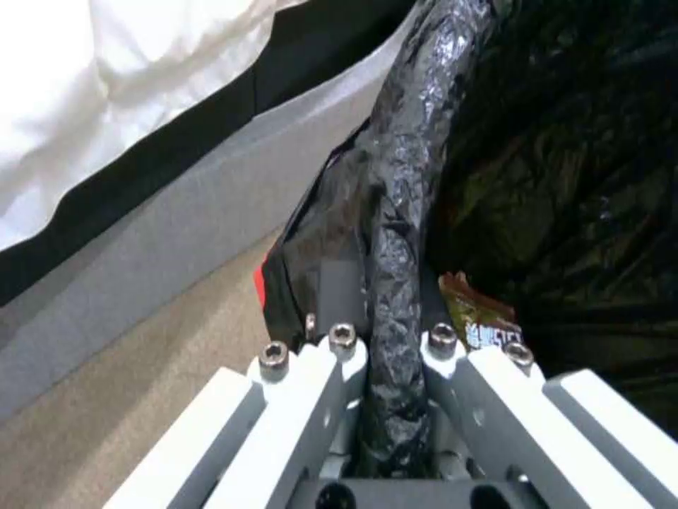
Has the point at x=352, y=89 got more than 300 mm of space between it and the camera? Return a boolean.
true
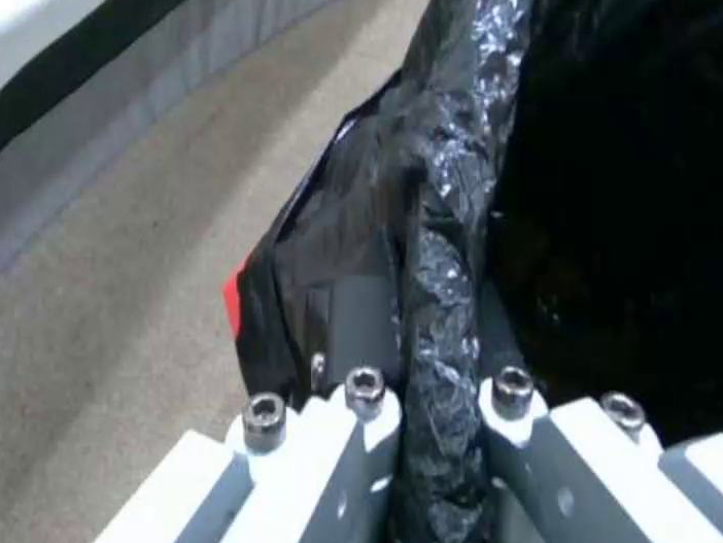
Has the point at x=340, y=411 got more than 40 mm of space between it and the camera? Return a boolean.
true
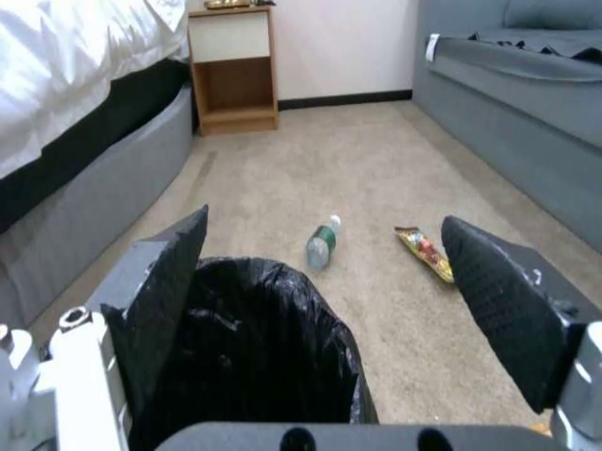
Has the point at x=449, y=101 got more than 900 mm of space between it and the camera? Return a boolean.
true
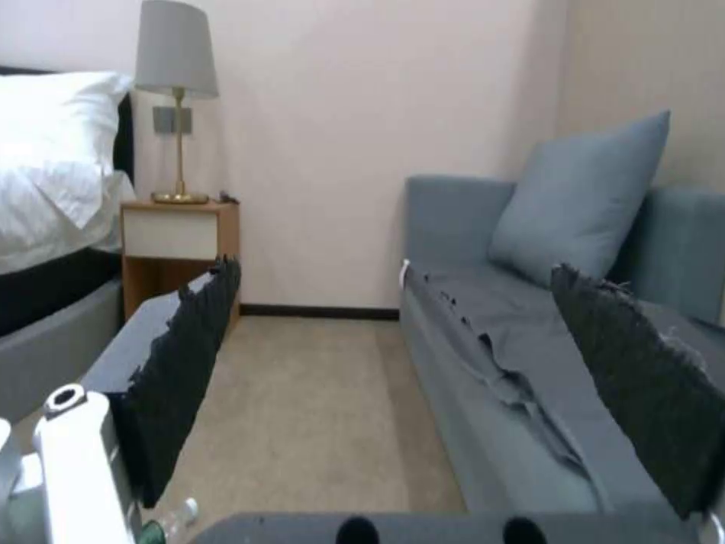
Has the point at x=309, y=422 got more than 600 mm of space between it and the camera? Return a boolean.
true
